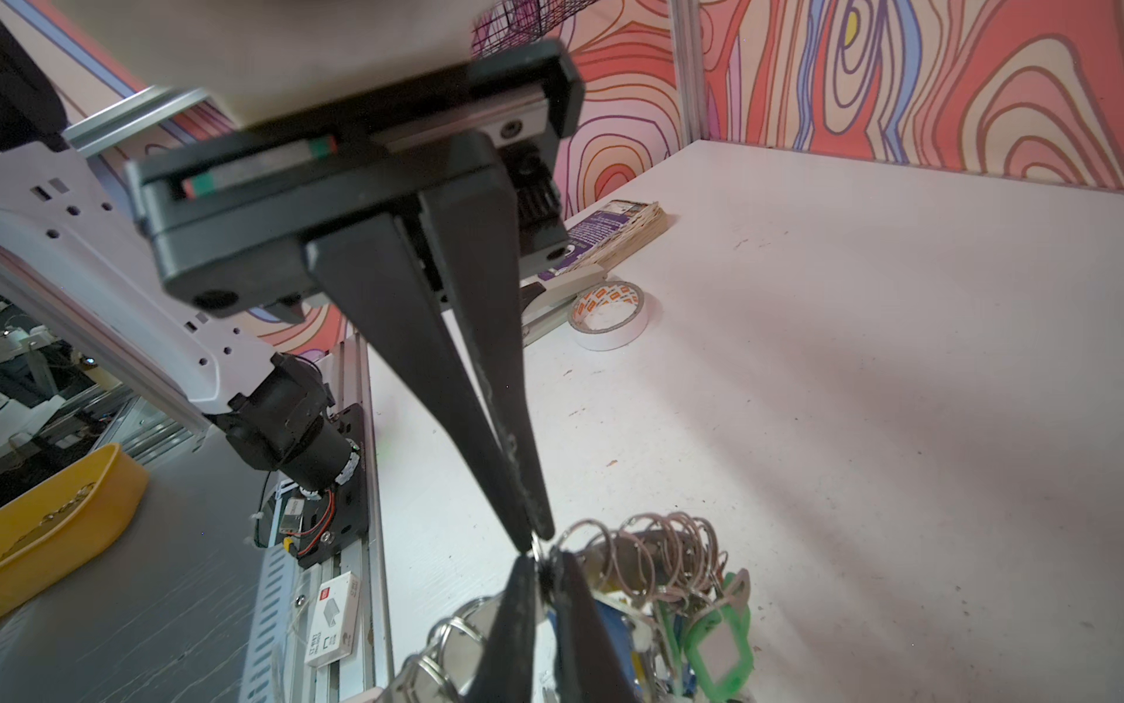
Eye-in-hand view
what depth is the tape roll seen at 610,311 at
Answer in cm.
45.9 cm from the camera.

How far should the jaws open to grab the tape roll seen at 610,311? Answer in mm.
Probably around 87 mm.

